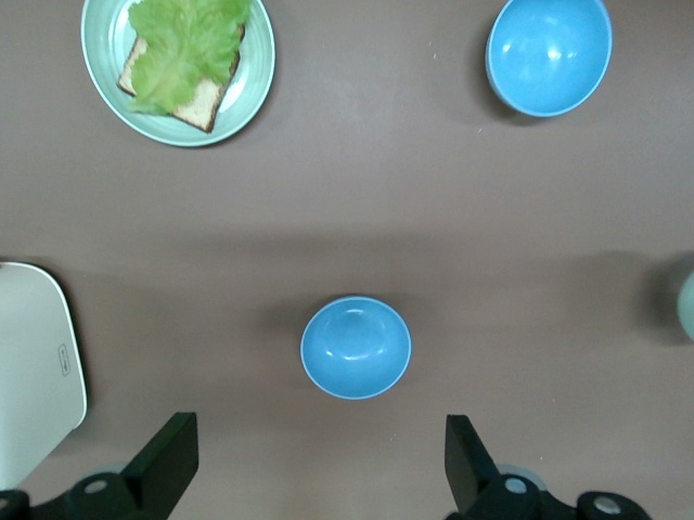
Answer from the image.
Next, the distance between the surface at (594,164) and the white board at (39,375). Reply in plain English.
Looks like 702 millimetres.
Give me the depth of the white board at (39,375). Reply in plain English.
Looks like 460 millimetres.
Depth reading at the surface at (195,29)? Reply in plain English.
The surface at (195,29) sits about 438 millimetres away.
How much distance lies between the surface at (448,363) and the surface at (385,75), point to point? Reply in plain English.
Roughly 384 millimetres.
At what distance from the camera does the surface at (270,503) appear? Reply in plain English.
Its depth is about 625 millimetres.
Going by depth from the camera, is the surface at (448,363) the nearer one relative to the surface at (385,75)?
No.
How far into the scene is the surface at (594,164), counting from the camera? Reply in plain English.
Around 528 millimetres.
